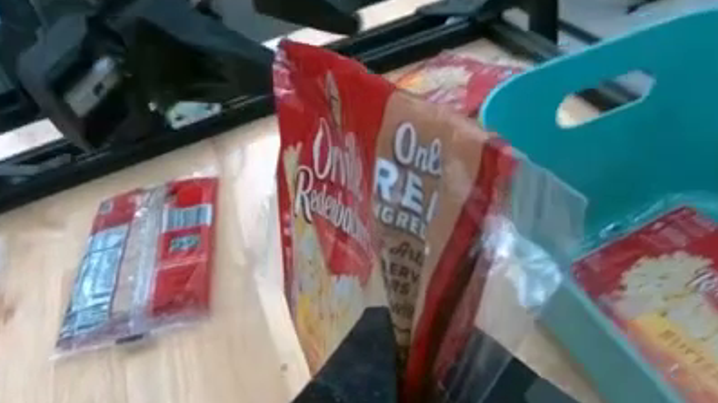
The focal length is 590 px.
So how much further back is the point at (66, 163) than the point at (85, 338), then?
Around 15.8 centimetres, I think.
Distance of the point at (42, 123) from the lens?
Looks like 65.5 centimetres.
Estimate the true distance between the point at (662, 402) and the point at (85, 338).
Around 33.2 centimetres.
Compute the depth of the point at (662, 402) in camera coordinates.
It's about 20.9 centimetres away.
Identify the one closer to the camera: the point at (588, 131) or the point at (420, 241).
the point at (420, 241)
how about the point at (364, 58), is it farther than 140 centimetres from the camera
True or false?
False.
